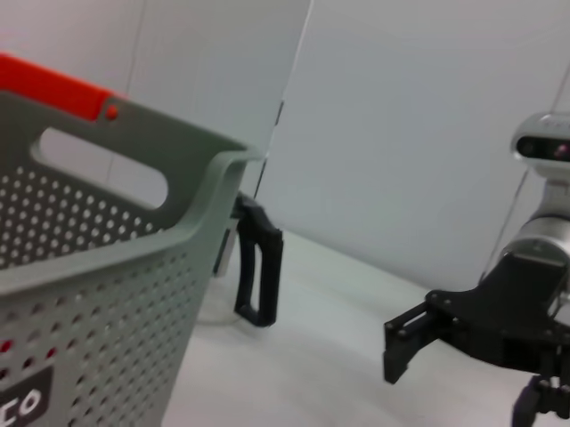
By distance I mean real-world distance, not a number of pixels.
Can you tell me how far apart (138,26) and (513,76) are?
521mm

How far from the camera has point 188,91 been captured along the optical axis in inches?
25.67

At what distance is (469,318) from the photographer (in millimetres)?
354

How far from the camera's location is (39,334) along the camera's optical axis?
0.18 m

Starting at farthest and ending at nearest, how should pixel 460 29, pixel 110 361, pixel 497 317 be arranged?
pixel 460 29 → pixel 497 317 → pixel 110 361

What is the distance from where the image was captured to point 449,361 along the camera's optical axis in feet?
1.97

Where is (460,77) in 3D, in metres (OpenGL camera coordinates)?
(0.263, 0.202, -0.792)

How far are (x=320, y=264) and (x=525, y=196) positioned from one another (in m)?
0.31

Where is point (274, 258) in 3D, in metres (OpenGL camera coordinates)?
(-0.004, -0.037, -0.480)

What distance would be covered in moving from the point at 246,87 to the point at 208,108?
0.09 metres

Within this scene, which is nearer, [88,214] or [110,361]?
[110,361]

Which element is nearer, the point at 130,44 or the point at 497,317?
the point at 497,317

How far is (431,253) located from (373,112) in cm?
23.8

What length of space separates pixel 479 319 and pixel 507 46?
549mm

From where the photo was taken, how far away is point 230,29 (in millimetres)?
682

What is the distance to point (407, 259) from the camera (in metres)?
0.86

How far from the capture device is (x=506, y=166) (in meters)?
0.79

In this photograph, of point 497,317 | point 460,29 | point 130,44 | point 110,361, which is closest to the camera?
point 110,361

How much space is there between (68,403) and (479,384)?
470 millimetres

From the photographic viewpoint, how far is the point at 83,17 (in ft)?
1.56

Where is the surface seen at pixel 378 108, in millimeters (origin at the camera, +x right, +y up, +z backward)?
(154, 166, -836)

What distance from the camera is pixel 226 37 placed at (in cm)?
68.1

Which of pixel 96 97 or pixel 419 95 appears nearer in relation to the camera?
pixel 96 97
